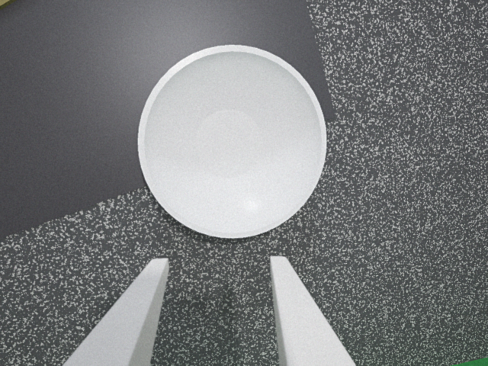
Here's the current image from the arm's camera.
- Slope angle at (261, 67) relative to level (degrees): 55°
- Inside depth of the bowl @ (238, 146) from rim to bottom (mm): 43 millimeters
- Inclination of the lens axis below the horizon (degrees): 75°
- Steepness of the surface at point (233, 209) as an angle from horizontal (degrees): 42°
